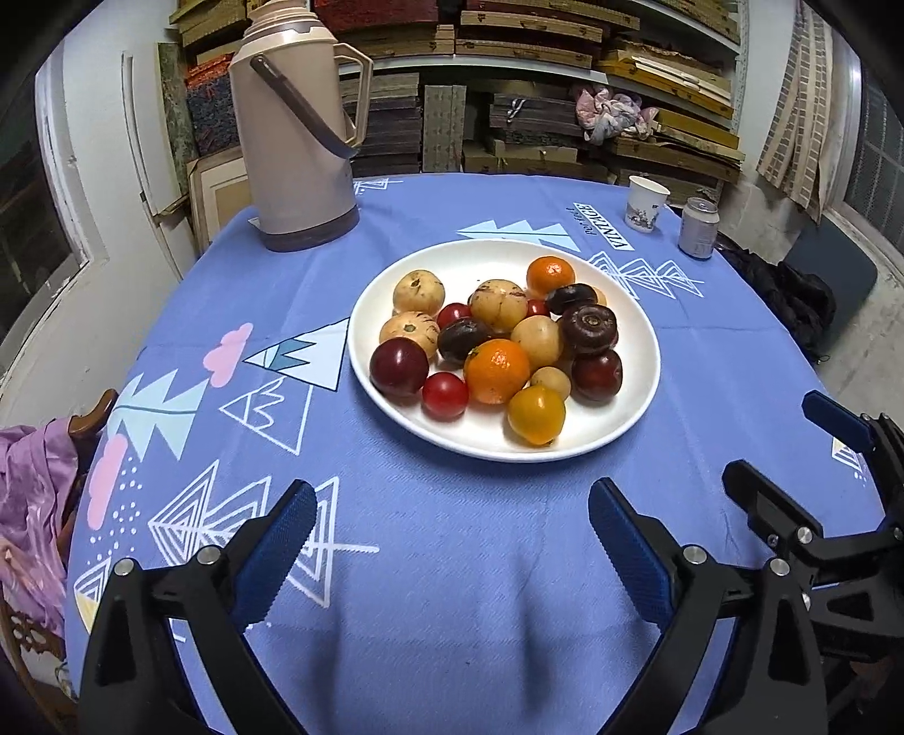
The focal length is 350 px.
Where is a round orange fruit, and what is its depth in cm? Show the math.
Location: (497, 366)
Endpoints: (466, 383), (528, 359)
Size in the image = √((528 - 466)² + (383 - 359)²) = 66 px
True size ≈ 4.5 cm
Depth = focal length · true size / size in the image = 350 · 4.5 / 66 = 23.9 cm
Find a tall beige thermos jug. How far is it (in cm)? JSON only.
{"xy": [299, 141], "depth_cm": 32.0}
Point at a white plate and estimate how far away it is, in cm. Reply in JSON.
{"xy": [463, 264], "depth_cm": 35.2}
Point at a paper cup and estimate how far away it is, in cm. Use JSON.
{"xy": [648, 197], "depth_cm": 43.4}
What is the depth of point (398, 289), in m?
0.284
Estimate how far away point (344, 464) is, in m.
0.228
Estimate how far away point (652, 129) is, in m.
0.959
